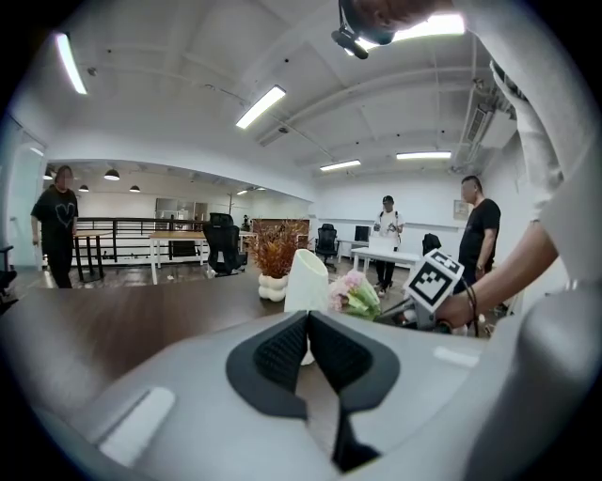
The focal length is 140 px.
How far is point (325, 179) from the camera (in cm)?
513.1
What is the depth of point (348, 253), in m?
4.65
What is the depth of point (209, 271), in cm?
212.3
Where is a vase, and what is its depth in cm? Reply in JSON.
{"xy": [306, 282], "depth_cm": 20.7}
